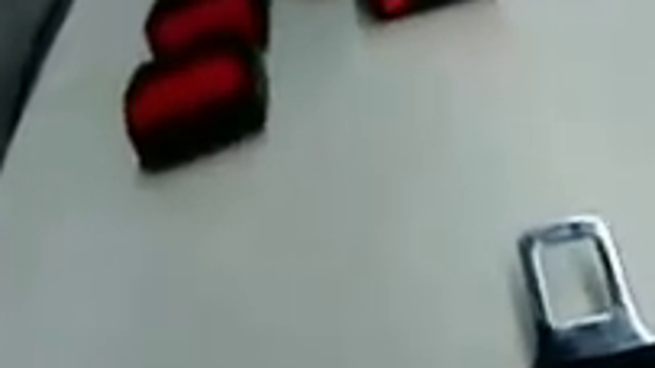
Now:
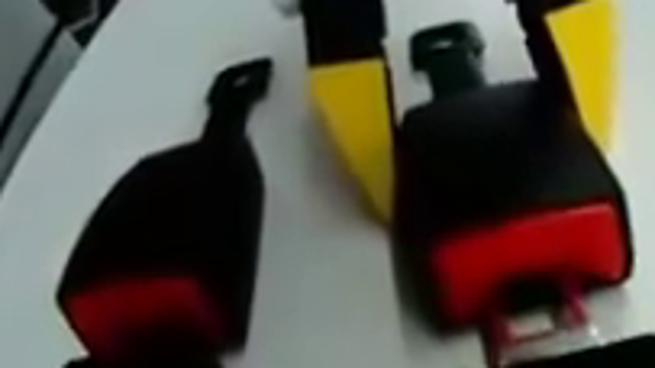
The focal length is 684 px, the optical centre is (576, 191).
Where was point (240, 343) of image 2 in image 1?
[262, 46]
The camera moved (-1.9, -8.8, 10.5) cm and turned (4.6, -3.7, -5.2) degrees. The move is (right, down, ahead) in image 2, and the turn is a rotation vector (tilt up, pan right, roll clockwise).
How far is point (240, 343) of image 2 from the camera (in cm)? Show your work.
Same point in image 1: (262, 46)
Lens distortion: too large to triangulate
Depth ~ 15.7 cm
